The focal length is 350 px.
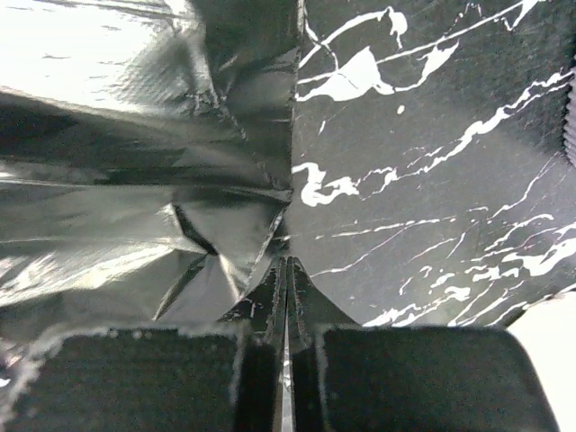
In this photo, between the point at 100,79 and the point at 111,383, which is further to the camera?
the point at 100,79

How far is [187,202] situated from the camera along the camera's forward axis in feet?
0.41

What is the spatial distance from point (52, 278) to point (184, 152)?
0.07 metres

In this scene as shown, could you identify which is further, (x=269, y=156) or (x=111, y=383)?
(x=269, y=156)

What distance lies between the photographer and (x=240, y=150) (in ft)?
0.39

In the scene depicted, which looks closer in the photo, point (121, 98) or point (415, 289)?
point (121, 98)

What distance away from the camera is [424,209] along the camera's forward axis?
16.0 centimetres

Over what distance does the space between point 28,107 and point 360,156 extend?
0.344ft

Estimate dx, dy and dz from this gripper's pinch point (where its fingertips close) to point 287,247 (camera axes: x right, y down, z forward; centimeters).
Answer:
(0.0, -0.7, 0.3)

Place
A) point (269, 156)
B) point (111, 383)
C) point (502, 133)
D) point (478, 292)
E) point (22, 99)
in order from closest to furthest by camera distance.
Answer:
point (111, 383), point (22, 99), point (269, 156), point (502, 133), point (478, 292)

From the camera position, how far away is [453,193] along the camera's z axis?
0.520ft

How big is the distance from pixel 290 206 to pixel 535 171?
120 mm

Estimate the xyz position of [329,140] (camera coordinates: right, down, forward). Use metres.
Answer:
(0.014, -0.028, 0.126)

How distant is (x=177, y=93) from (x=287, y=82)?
3.3cm

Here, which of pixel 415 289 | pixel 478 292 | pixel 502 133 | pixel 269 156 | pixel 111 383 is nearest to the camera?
pixel 111 383

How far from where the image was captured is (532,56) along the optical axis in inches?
4.95

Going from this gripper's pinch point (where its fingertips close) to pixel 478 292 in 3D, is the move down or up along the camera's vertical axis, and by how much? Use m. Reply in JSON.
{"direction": "down", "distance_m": 0.026}

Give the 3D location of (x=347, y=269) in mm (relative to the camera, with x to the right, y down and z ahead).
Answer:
(27, 24, 172)

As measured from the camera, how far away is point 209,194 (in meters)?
0.12

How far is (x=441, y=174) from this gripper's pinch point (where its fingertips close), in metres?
0.08

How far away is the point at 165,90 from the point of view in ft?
0.33

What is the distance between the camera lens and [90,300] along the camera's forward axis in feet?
0.45

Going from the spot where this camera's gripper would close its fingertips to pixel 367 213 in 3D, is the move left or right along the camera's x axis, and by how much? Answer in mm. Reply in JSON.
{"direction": "right", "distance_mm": 35}

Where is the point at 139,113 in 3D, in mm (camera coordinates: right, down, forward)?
(-45, -31, 103)

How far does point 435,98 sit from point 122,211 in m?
0.12

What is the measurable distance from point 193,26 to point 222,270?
9.1 cm

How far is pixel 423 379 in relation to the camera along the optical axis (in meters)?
0.03
